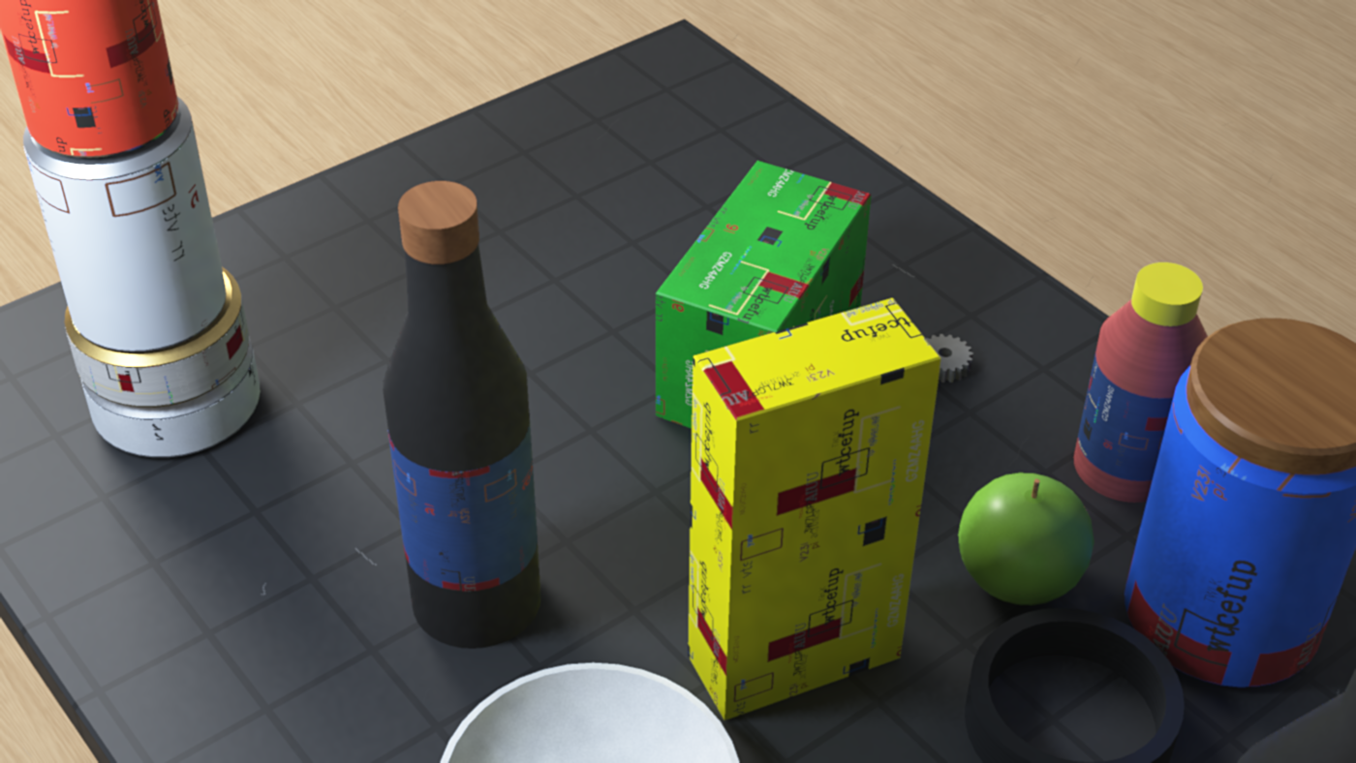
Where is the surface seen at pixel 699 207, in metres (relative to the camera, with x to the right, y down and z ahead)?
(0.013, -0.101, 1.107)

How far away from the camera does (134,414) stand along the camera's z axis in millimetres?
933

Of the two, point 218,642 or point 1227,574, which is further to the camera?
point 218,642

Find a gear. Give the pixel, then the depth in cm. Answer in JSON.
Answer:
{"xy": [951, 356], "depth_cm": 100.3}

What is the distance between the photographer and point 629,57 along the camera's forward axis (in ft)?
4.002

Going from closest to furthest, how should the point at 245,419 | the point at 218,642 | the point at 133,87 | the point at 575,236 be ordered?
the point at 133,87 → the point at 218,642 → the point at 245,419 → the point at 575,236

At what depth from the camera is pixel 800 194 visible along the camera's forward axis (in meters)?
0.980

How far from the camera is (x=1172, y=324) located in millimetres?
874

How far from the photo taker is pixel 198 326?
2.987 ft

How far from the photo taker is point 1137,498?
93.6 centimetres

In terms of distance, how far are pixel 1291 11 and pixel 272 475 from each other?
205.4 centimetres

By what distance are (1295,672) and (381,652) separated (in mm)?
410

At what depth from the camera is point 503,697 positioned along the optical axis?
32.00 inches

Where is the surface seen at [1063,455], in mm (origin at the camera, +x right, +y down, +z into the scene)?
(194, 37, 962)

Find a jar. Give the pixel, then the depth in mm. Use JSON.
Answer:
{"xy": [1250, 504], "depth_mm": 775}

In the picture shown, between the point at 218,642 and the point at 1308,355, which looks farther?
the point at 218,642

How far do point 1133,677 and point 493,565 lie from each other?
289mm

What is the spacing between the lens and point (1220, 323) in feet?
7.054

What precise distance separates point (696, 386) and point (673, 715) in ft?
0.515
